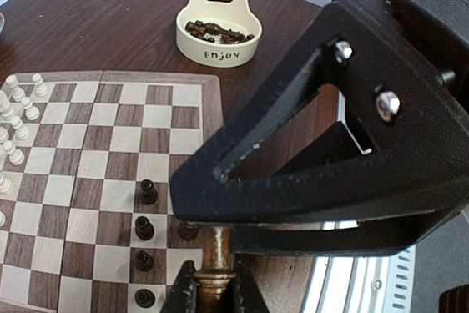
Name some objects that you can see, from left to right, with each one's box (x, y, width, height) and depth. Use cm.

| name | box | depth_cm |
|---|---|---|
| white chess piece | [3, 140, 22, 26] | 23.2 |
| white chess piece | [6, 75, 20, 28] | 27.7 |
| white chess piece | [10, 115, 20, 25] | 24.8 |
| white chess piece | [21, 97, 19, 24] | 26.5 |
| white chess piece | [32, 73, 16, 25] | 28.6 |
| black chess piece | [133, 250, 21, 22] | 19.6 |
| black chess piece | [134, 289, 21, 19] | 17.9 |
| black chess piece | [135, 216, 19, 25] | 20.7 |
| black chess piece | [140, 179, 18, 26] | 22.0 |

